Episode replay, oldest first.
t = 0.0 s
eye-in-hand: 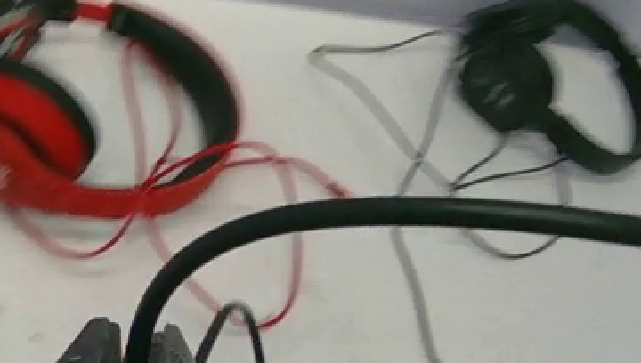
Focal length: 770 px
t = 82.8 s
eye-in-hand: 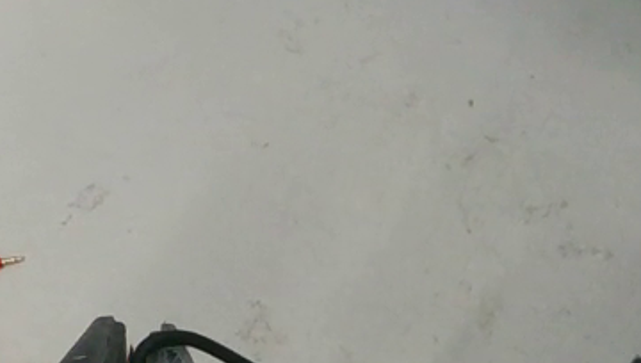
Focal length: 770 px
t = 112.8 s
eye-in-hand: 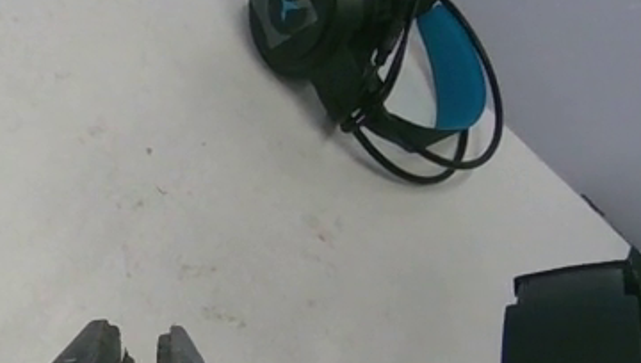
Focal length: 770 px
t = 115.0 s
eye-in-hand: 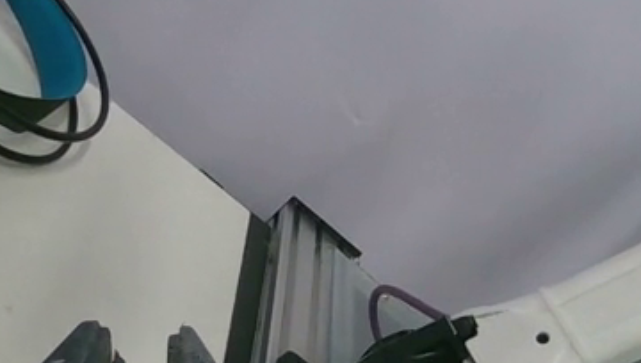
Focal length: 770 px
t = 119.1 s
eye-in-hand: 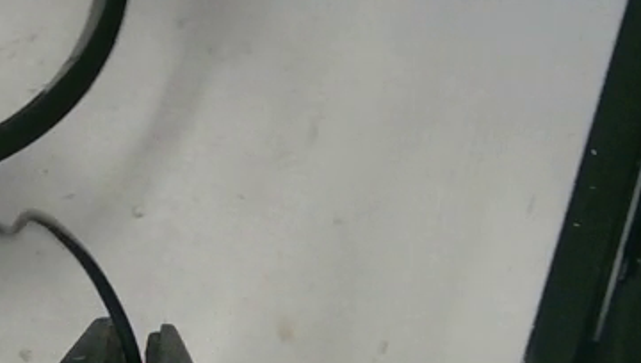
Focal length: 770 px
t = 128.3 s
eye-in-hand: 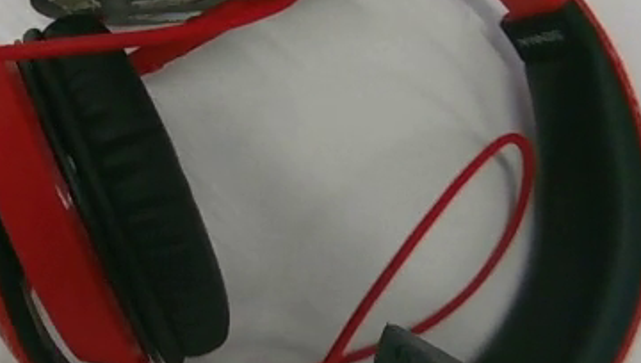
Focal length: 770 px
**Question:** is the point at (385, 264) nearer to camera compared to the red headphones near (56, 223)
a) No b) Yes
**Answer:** a) No

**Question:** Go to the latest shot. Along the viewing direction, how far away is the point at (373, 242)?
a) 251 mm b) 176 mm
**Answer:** a) 251 mm

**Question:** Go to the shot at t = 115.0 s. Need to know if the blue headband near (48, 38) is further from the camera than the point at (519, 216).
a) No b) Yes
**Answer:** a) No

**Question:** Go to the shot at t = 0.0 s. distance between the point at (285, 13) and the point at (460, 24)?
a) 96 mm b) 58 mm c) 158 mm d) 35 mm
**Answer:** c) 158 mm

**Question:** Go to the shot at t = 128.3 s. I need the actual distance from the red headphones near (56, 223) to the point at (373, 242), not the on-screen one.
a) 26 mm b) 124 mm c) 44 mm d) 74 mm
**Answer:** b) 124 mm

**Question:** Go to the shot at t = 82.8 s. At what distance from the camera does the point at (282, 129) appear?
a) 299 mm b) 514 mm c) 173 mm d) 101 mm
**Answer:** b) 514 mm

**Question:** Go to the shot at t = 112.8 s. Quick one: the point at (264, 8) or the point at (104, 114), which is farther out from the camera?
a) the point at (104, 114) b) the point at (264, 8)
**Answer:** b) the point at (264, 8)

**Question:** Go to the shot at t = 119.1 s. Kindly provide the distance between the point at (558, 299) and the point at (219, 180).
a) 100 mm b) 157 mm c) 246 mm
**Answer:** b) 157 mm

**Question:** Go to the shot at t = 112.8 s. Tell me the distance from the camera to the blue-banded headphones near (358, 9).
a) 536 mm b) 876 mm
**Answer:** a) 536 mm

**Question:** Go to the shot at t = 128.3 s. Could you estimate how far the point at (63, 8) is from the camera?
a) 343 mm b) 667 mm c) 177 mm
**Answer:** c) 177 mm

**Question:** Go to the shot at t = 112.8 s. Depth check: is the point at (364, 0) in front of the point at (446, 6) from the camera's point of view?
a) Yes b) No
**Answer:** a) Yes

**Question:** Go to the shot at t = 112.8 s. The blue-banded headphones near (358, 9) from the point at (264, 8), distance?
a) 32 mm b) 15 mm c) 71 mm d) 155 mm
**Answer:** c) 71 mm

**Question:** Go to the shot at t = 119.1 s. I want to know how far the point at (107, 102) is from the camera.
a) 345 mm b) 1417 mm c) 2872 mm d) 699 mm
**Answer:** a) 345 mm

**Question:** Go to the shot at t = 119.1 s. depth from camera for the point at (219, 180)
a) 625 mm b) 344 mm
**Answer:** b) 344 mm

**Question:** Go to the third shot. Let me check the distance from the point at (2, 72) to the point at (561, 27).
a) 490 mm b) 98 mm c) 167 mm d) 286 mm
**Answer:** a) 490 mm

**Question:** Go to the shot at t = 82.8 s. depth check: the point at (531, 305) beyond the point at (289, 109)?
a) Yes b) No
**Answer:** b) No

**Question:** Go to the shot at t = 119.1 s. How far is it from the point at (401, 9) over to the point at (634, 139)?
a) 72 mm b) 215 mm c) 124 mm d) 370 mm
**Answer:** c) 124 mm

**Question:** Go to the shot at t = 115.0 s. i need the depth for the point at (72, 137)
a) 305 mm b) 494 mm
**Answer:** b) 494 mm

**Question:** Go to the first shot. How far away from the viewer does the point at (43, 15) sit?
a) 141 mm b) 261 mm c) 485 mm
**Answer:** c) 485 mm

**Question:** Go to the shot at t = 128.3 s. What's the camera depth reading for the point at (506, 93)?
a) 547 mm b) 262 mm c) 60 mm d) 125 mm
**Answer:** b) 262 mm

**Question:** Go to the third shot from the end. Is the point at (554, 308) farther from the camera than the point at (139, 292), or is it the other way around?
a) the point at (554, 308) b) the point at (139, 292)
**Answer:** b) the point at (139, 292)

